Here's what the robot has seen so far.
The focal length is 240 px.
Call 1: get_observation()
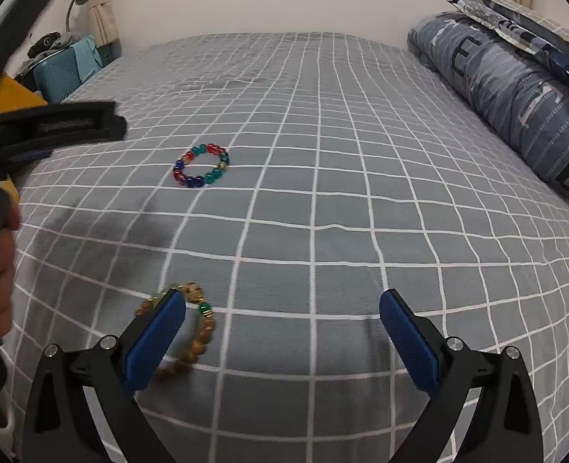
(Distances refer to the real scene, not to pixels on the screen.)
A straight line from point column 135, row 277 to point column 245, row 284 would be 8.1 cm long.
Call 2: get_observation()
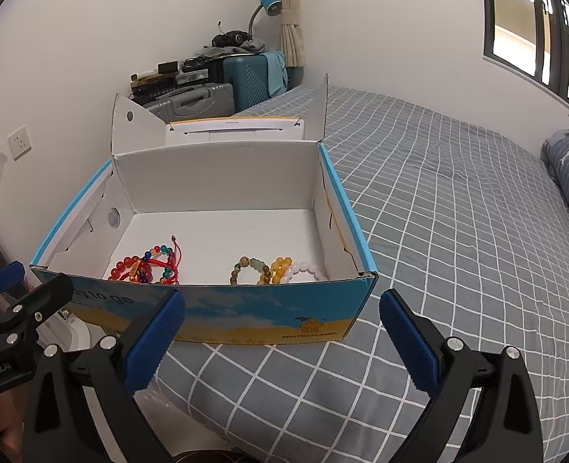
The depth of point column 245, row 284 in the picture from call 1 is 14.9 cm.
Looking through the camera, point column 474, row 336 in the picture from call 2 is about 21.5 cm away.
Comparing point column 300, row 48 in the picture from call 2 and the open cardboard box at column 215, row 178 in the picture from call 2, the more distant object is point column 300, row 48 in the picture from call 2.
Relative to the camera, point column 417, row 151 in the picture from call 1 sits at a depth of 27.5 cm.
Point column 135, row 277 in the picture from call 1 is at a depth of 14.6 cm.
